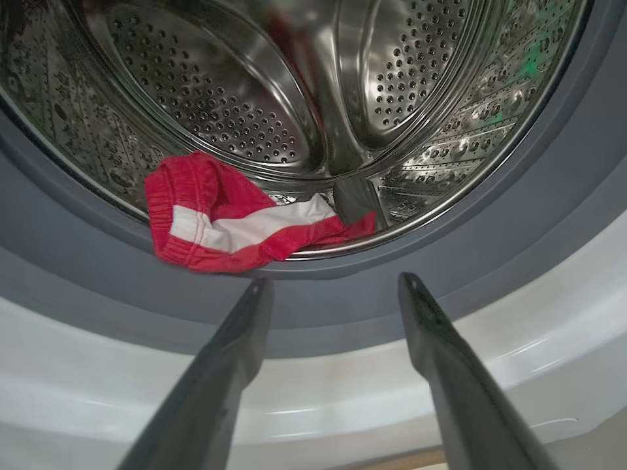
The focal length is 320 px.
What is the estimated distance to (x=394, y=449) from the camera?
232 mm

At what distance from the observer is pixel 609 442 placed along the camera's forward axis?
1.094ft

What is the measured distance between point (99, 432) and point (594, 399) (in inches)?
13.37

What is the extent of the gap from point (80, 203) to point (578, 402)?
361 millimetres

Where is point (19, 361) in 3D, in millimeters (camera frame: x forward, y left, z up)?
(148, 131, -56)

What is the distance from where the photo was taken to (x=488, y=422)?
0.180 ft

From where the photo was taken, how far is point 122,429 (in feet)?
0.596

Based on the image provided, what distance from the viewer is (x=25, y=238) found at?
14.0cm

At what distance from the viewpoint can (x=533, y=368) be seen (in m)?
0.184

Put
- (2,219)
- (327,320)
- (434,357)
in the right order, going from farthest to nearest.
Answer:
(327,320) > (2,219) > (434,357)

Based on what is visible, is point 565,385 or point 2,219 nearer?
point 2,219

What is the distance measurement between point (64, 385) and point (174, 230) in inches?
3.51

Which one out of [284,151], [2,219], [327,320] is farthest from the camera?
[284,151]

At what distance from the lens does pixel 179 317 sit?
0.562 feet

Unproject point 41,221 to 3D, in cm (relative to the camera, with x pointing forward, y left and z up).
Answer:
(15.1, 12.3, 0.6)

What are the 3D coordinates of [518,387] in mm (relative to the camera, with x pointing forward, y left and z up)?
(190, -129, -97)

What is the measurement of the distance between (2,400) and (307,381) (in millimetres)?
147

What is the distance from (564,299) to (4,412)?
11.36 inches

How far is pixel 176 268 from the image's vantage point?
0.190m

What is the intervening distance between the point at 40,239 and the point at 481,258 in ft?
0.714

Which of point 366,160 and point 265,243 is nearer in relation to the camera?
point 265,243

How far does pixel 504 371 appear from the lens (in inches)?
7.39

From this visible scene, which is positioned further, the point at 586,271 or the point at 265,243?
the point at 265,243
